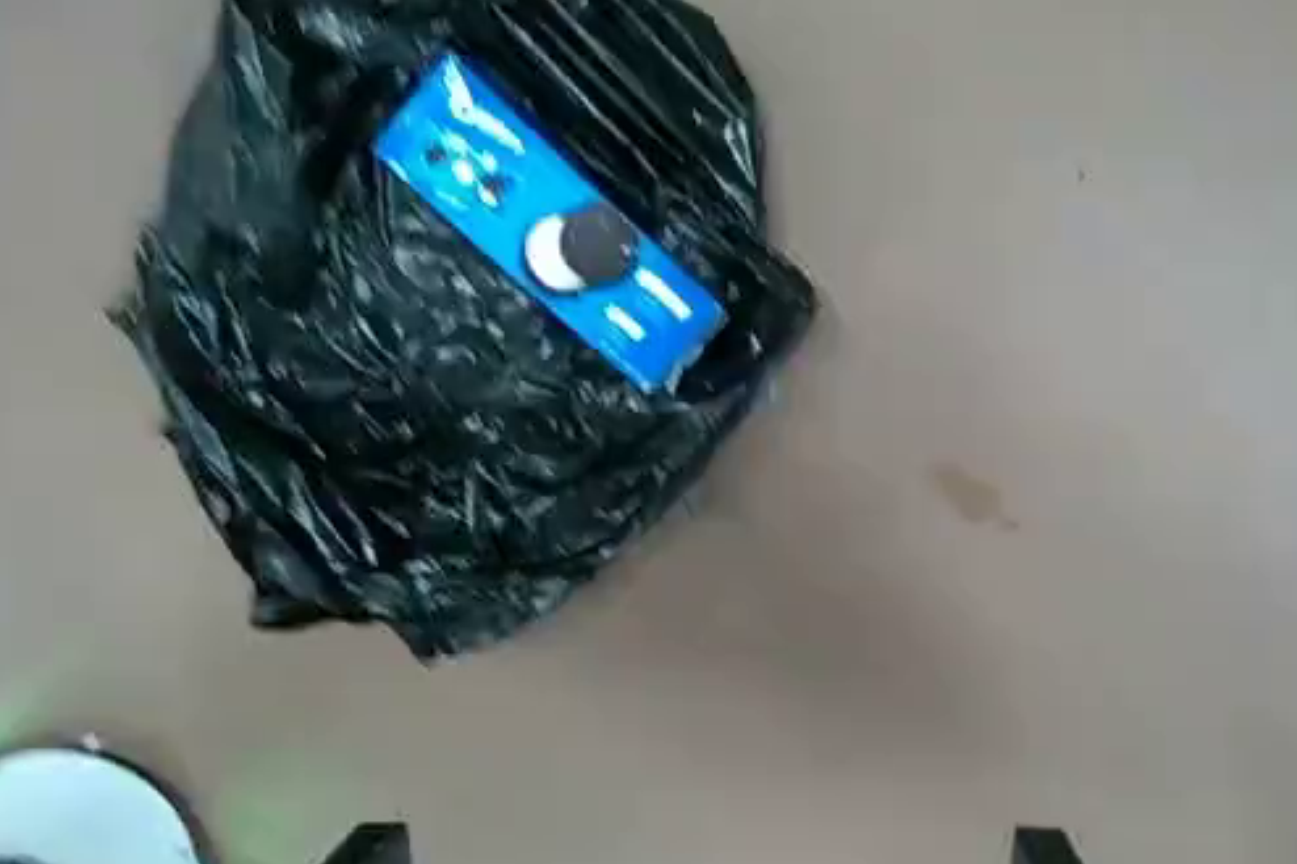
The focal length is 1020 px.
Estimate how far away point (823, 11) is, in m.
0.520
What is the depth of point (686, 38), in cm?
49.7
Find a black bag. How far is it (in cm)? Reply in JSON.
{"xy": [408, 450], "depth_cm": 59.1}
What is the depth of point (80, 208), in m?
0.538
